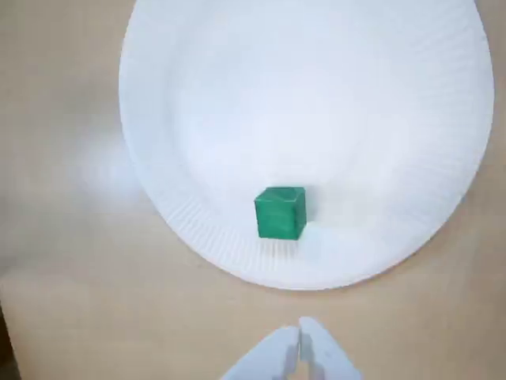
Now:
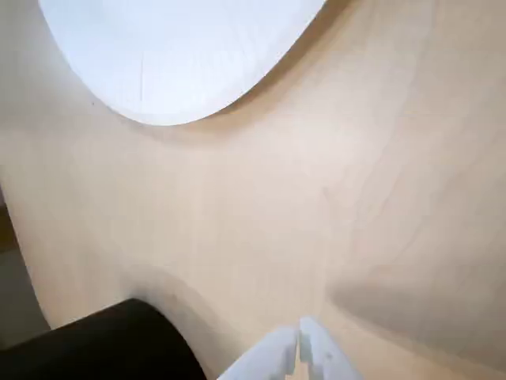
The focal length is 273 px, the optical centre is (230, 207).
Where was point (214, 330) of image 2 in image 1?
out of view
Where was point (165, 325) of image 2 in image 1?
out of view
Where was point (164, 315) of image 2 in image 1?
out of view
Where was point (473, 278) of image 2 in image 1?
out of view
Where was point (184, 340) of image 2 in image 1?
out of view
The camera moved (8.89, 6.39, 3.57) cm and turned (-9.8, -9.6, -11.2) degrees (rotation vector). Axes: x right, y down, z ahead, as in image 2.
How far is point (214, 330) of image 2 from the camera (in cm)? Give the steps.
Match in image 1: out of view, so can't triangulate
Estimated depth: about 13.3 cm
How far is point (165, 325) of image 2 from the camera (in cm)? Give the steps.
Match in image 1: out of view, so can't triangulate
Estimated depth: about 15.3 cm
